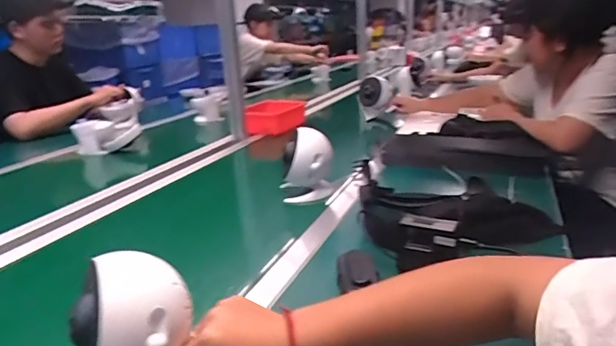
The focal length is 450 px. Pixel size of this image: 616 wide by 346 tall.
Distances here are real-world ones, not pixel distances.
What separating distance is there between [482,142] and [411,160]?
0.162 metres

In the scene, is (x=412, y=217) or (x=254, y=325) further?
(x=412, y=217)

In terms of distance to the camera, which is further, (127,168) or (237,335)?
(127,168)

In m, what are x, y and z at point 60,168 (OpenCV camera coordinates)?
(-0.698, -0.011, 1.265)

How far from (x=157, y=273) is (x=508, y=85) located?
1.301 m

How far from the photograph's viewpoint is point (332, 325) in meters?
0.389

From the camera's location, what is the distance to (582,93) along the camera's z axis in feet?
3.497

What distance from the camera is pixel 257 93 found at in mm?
2436

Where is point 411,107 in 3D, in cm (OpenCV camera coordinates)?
(35.2, -22.4, 152.5)

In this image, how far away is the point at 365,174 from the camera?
101.1 cm

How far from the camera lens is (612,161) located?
1.176 m

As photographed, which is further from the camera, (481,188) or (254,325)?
(481,188)

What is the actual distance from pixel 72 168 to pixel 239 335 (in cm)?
110.1

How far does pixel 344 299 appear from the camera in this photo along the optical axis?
1.341 ft

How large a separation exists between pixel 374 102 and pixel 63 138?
1.086 meters

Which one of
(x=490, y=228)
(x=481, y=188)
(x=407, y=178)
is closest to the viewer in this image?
(x=490, y=228)

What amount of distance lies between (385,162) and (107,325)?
801mm

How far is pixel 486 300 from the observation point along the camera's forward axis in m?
0.365

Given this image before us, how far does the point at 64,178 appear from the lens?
1274mm

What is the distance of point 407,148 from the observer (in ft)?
3.535

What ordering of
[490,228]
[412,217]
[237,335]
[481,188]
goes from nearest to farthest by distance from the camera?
[237,335] < [412,217] < [490,228] < [481,188]

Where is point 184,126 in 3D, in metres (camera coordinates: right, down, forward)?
(-0.451, -0.170, 1.637)

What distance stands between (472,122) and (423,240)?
70.1cm
